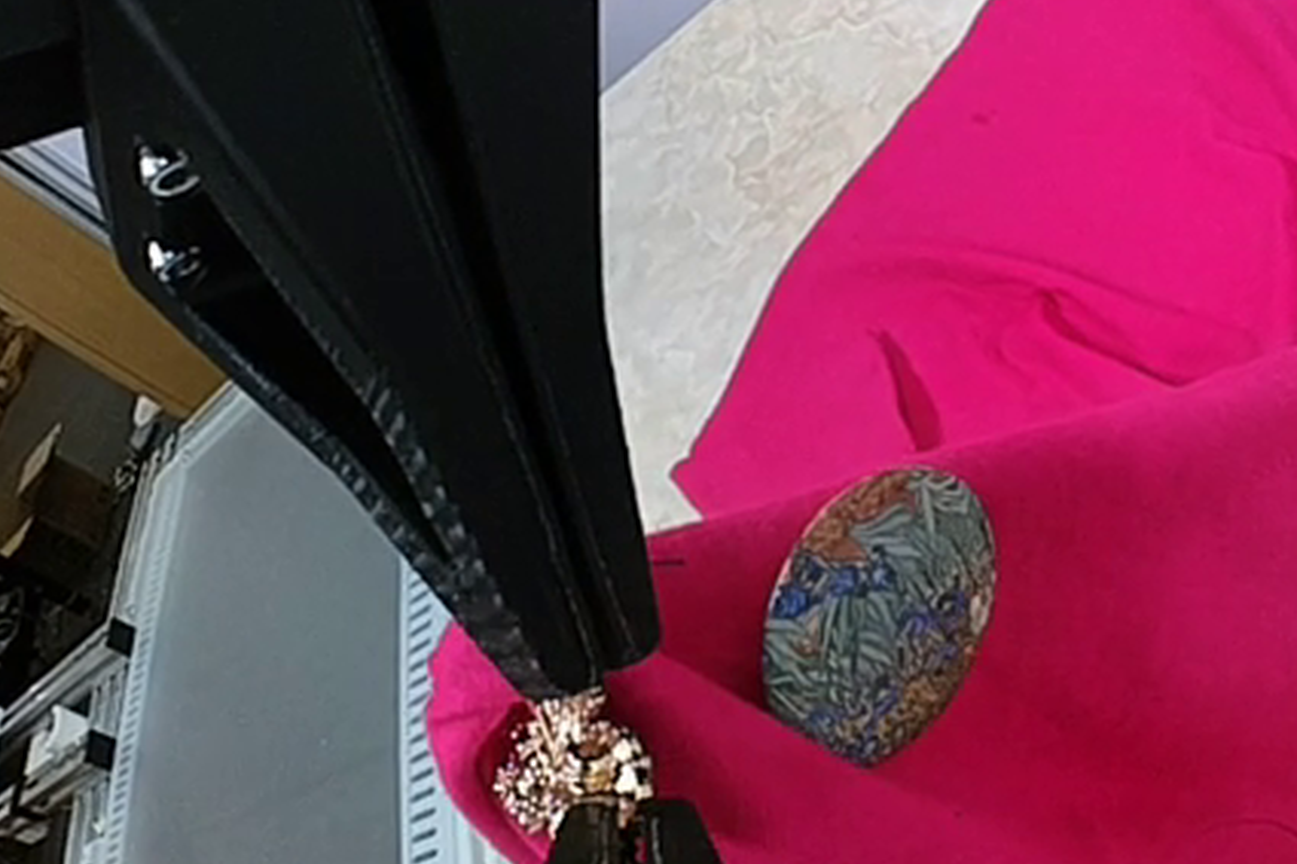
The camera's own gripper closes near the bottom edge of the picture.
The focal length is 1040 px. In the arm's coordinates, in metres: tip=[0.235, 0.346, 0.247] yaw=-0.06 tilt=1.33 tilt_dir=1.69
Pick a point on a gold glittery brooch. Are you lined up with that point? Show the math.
Gold glittery brooch: at (575, 758)
Going straight down, the gripper lands at: (617, 837)
Gap right in the image ≈ -0.001 m
Gap up in the image ≈ 0.007 m
Image right, in the arm's axes = (cos(yaw), sin(yaw)) = (cos(-0.06), sin(-0.06)) = (0.998, -0.060)
Image up, in the arm's axes = (-sin(yaw), cos(yaw)) = (0.060, 0.998)
Move = gap right * image right + gap up * image up = -0.001 * (0.998, -0.060) + 0.007 * (0.060, 0.998) = (-0.001, 0.007) m
Goal = tip + move = (0.235, 0.346) + (-0.001, 0.007) = (0.234, 0.353) m
Distance to move = sqrt((-0.001)^2 + 0.007^2) = 0.007 m
Lined up (within 0.02 m)? 0.007 < 0.02, so yes
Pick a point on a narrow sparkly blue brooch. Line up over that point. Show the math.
Narrow sparkly blue brooch: at (880, 612)
Going straight down, the gripper lands at: (617, 837)
Gap right in the image ≈ 0.019 m
Gap up in the image ≈ 0.033 m
Image right, in the arm's axes = (cos(yaw), sin(yaw)) = (cos(-0.06), sin(-0.06)) = (0.998, -0.060)
Image up, in the arm's axes = (-sin(yaw), cos(yaw)) = (0.060, 0.998)
Move = gap right * image right + gap up * image up = 0.019 * (0.998, -0.060) + 0.033 * (0.060, 0.998) = (0.021, 0.032) m
Goal = tip + move = (0.235, 0.346) + (0.021, 0.032) = (0.256, 0.378) m
Distance to move = sqrt(0.021^2 + 0.032^2) = 0.038 m
Already lined up (within 0.02 m)? 0.038 >= 0.02, so no
